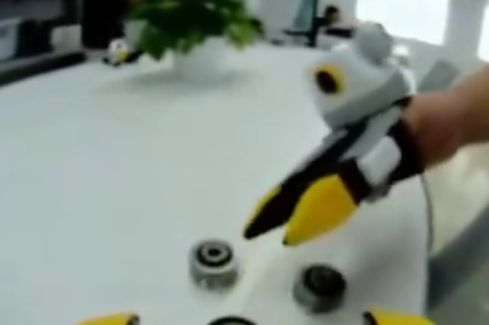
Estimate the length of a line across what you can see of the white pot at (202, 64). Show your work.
Real size ~ 14.8 cm
Edges: (177, 73), (227, 53)
Size in the image = sqrt((227 - 177)**2 + (73 - 53)**2) = 54 px
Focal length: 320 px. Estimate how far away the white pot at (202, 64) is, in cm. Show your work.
Depth = focal length * real size / size in the image = 320 * 14.8 / 54 = 87.7 cm
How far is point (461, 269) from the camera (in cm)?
24.1
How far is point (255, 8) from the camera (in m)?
4.538
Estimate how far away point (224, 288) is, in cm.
24.5
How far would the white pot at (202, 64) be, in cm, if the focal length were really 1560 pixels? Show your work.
Depth = focal length * real size / size in the image = 1560 * 14.8 / 54 = 427.6 cm
